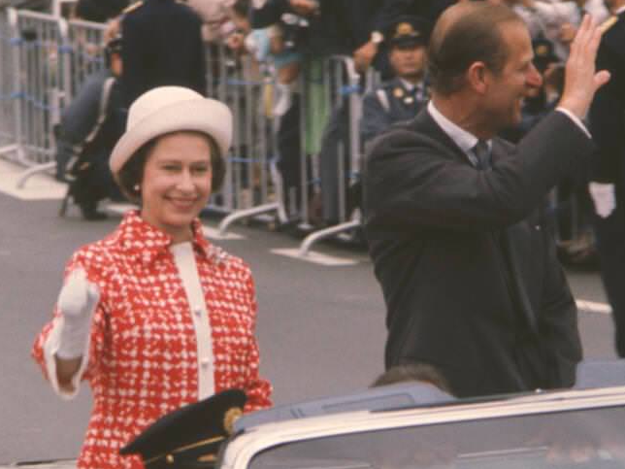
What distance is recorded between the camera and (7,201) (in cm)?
3508

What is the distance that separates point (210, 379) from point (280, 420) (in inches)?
73.3

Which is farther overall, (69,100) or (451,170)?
(69,100)

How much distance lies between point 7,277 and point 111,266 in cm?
1800

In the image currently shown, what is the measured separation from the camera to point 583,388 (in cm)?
796

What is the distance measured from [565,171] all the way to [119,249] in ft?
3.41

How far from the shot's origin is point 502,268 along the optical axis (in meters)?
10.3

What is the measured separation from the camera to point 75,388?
31.0 ft

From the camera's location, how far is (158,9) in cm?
2778

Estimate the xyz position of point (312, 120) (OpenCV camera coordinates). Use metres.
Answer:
(0.00, -0.71, 29.48)

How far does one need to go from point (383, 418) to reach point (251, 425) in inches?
9.5

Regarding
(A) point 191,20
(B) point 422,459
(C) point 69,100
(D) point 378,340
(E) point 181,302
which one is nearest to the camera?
(B) point 422,459

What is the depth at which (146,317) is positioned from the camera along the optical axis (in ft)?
31.4

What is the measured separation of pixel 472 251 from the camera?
10215 millimetres

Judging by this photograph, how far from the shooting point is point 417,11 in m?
27.2

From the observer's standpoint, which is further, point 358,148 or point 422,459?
point 358,148

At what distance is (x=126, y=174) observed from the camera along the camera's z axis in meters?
9.83

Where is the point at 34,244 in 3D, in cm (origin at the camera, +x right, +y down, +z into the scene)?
(-179, 6, 3039)

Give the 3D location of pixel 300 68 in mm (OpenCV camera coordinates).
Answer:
(-76, -1036, 29461)

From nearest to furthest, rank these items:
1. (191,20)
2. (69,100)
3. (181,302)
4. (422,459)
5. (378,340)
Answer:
(422,459) → (181,302) → (378,340) → (191,20) → (69,100)

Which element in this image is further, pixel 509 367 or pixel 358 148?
pixel 358 148

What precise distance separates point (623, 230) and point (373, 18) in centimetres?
1055

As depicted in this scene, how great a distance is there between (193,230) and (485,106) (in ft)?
2.31
